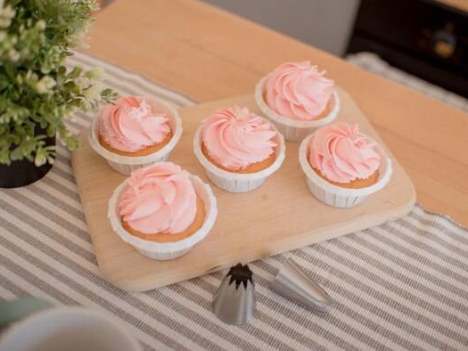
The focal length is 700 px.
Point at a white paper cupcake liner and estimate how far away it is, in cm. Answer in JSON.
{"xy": [165, 246], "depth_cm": 46.8}
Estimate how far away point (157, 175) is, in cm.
47.5
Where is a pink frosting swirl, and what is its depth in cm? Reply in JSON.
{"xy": [159, 199], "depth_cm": 46.4}
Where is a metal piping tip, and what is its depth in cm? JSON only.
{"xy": [300, 288], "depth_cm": 48.5}
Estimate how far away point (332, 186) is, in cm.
51.9
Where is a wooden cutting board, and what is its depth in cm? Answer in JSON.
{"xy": [235, 213], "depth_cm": 52.4}
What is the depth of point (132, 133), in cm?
51.2
